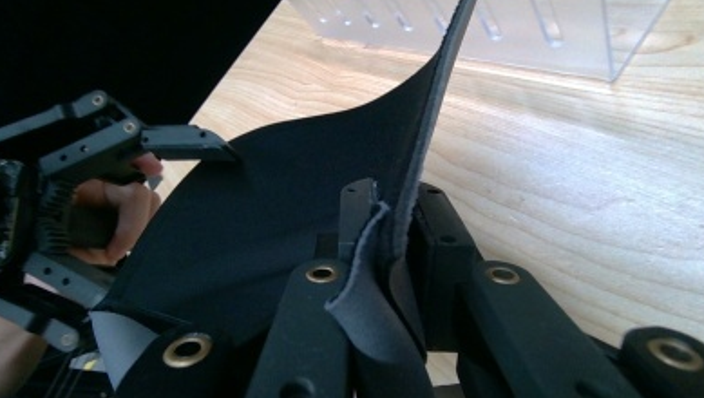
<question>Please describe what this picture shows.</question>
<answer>A black gripper pinches a dark sheet of fabric with a grey underside above a light wooden table, while a second gripper with a hand behind it is at the left and a clear plastic object stands at the top.</answer>
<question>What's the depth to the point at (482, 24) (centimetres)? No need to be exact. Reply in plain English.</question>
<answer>In camera coordinates, the point at (482, 24) has a depth of 24 centimetres.</answer>
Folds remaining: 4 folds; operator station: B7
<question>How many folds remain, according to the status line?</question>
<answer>4 folds</answer>
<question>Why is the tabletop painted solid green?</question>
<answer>It is not green; it is light wood-grained.</answer>
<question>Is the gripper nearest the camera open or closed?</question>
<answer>The gripper is closed on the folded fabric.</answer>
